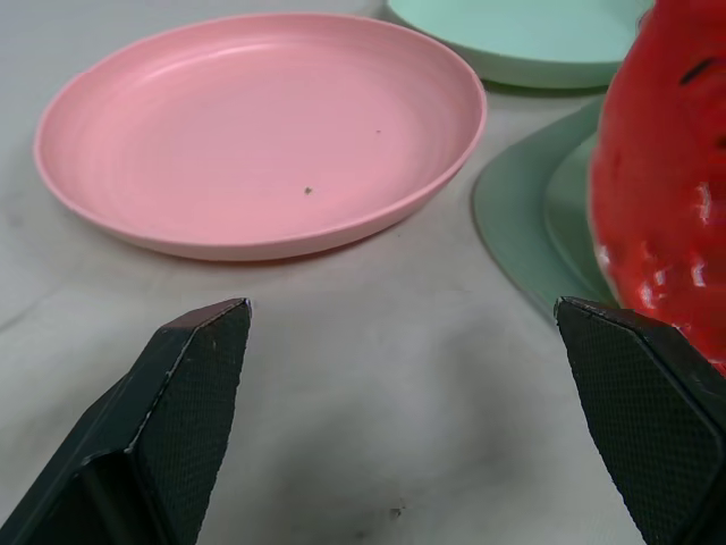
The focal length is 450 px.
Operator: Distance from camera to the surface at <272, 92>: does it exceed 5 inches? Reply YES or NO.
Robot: YES
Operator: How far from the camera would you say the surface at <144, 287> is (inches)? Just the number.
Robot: 6.4
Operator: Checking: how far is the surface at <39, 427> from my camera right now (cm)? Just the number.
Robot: 12.8
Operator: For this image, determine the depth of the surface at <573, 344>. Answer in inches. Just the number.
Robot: 3.7
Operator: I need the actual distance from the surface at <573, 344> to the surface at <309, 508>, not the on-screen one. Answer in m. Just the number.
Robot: 0.076
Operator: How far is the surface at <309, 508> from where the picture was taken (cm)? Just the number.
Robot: 11.3
